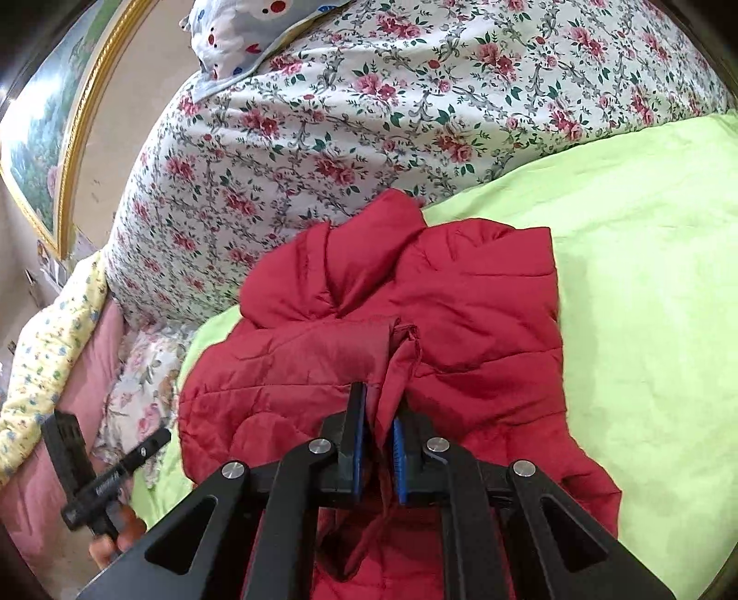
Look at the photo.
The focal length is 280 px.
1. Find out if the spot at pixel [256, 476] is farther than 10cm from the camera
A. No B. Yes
A
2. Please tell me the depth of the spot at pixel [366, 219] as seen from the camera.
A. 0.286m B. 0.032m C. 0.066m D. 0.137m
A
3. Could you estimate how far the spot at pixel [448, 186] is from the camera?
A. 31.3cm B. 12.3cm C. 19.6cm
A
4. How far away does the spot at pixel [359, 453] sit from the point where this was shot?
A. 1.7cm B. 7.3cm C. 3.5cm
B
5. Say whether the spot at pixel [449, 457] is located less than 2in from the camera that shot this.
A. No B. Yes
A
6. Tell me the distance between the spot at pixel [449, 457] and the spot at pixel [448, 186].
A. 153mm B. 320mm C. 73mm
B
